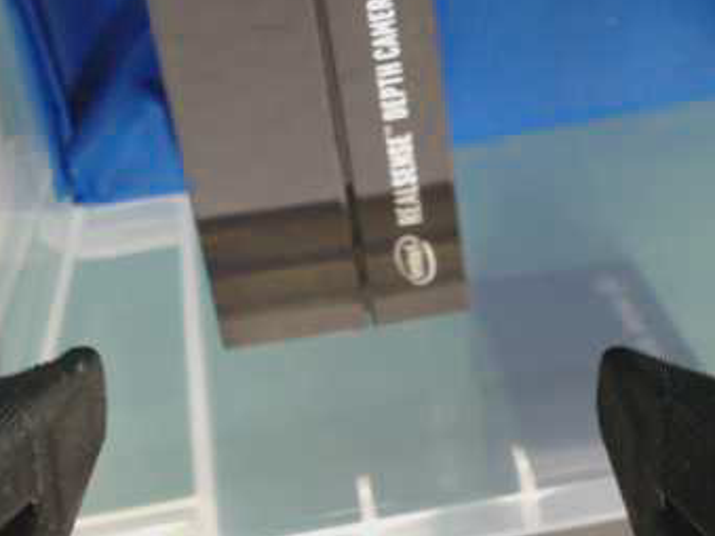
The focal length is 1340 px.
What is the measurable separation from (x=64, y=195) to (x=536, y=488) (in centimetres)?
16.1

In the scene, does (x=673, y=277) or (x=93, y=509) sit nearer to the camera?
(x=93, y=509)

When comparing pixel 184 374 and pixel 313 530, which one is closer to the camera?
pixel 313 530

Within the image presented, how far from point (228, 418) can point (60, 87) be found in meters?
0.109

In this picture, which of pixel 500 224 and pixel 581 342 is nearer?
pixel 581 342

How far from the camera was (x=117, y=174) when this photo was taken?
35.4 centimetres

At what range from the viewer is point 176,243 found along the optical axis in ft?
1.142

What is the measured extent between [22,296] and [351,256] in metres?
0.077

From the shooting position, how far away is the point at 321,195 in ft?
0.895

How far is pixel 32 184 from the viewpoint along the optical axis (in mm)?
324

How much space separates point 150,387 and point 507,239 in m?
0.095

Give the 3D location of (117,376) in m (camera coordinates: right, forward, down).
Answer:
(-0.054, 0.302, 0.024)

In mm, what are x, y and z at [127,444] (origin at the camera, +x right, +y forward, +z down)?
(-48, 278, 37)

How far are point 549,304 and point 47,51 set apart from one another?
0.138 meters

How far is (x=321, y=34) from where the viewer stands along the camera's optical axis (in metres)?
0.260

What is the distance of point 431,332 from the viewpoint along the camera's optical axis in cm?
30.1

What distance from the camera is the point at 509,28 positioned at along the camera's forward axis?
35.1 centimetres

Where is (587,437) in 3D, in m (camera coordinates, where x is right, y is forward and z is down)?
(0.045, 0.264, 0.033)

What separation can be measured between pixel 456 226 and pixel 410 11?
0.047 meters

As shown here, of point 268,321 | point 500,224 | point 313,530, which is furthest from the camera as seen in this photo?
point 500,224

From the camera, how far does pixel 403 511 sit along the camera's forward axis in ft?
0.826

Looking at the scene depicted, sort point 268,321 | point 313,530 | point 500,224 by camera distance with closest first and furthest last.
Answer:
point 313,530 → point 268,321 → point 500,224

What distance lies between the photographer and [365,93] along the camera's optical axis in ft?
0.868
